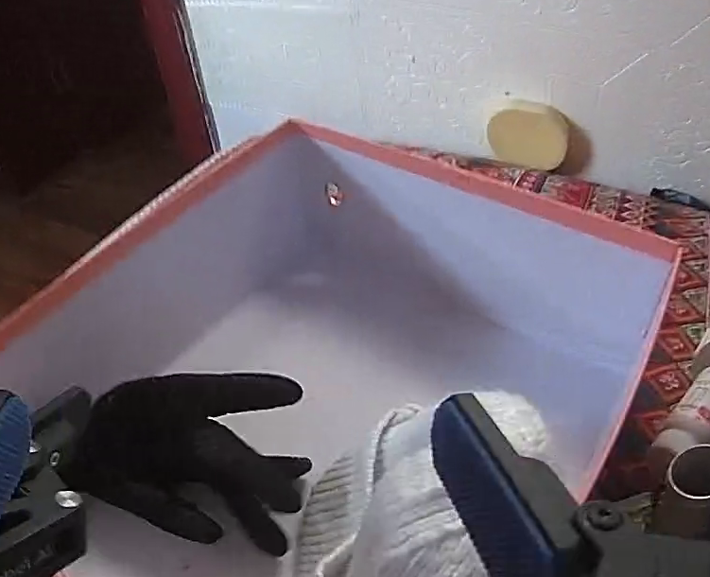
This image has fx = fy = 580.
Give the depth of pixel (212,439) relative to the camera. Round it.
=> Around 12 in
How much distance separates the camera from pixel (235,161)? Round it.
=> Around 15 in
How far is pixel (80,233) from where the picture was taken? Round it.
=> Around 50 in
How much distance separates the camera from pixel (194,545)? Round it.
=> Around 12 in
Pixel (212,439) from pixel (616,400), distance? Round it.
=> Around 10 in
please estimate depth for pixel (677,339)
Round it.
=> Around 16 in
